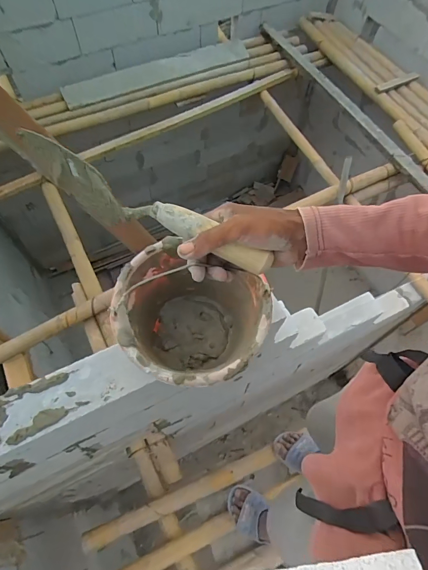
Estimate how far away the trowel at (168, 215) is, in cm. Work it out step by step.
Opposite edges: (9, 145), (264, 273)
Actual size ≈ 30.6 cm
Apparent size = √((264 − 9)² + (273 − 145)²) = 285 px
Focal length ≈ 360 px
Distance from the camera = focal length × actual size / apparent size = 360 × 30.6 / 285 = 38.7 cm
